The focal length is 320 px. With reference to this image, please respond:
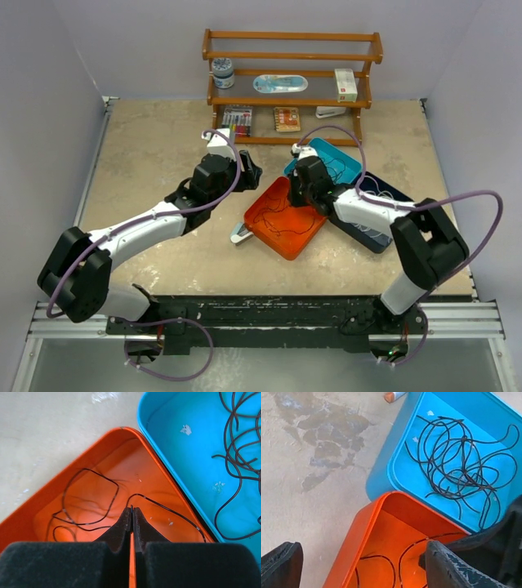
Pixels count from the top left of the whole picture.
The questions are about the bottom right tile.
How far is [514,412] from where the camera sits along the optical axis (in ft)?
1.345

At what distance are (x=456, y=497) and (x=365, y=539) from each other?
166 millimetres

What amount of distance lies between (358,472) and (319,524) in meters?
0.072

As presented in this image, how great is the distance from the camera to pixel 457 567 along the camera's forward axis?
10.8 cm

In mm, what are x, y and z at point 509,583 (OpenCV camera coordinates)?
(78, 61, 213)

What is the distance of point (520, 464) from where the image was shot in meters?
0.448

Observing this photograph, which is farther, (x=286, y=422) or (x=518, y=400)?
(x=518, y=400)

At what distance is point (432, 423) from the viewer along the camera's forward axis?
0.413 m

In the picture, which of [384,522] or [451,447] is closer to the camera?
[384,522]

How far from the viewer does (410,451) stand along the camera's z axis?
38.5cm

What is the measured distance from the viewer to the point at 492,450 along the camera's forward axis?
1.479ft

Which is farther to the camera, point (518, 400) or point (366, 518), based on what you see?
point (518, 400)

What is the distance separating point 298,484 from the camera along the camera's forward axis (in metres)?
0.312

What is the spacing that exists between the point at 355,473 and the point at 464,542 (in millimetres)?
146

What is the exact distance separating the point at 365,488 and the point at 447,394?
0.586ft

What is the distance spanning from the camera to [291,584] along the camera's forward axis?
128mm

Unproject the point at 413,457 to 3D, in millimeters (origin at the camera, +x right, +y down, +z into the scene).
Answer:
(25, -38, 377)

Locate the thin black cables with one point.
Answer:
[461, 465]
